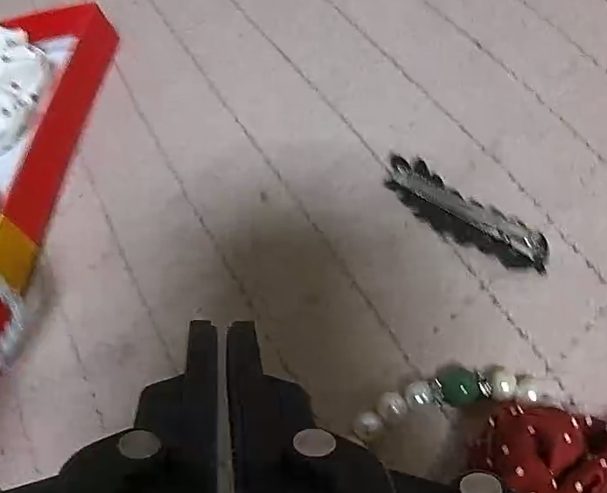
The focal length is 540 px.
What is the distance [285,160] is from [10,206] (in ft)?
0.36

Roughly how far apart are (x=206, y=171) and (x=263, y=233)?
1.52 inches

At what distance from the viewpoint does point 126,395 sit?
0.18m

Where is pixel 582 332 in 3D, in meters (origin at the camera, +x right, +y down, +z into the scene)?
(0.089, 0.028, 0.153)

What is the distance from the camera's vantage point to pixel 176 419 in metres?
0.09

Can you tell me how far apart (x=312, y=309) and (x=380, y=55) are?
0.361 ft

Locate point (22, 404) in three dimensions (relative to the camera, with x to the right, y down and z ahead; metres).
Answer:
(-0.107, 0.065, 0.184)

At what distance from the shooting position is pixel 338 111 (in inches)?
8.17

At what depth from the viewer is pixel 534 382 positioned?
15.1 cm

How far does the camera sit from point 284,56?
0.740ft

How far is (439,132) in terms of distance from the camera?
0.19 m

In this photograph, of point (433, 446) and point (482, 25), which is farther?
point (482, 25)

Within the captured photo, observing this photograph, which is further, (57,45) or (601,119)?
(57,45)

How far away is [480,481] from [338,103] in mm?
161

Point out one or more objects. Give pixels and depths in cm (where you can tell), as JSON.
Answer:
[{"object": "black hair clip", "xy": [466, 216], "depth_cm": 17.3}, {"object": "pearl bracelet", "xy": [441, 392]}, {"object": "tray", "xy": [45, 169], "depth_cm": 20.8}, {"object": "red dotted scrunchie", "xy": [596, 487], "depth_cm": 10.8}]

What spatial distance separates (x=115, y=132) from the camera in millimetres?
231

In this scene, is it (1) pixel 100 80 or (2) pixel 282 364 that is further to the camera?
(1) pixel 100 80

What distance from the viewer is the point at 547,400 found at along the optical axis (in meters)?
0.15
